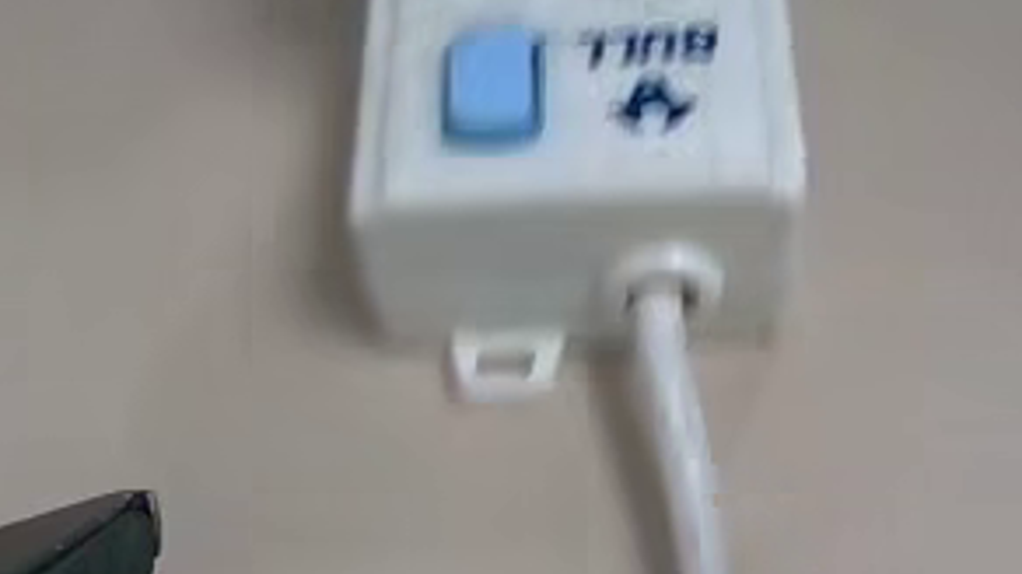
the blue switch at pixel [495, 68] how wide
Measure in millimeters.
12 mm
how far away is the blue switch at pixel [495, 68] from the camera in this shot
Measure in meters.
0.18 m
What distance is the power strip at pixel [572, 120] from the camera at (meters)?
0.18 m
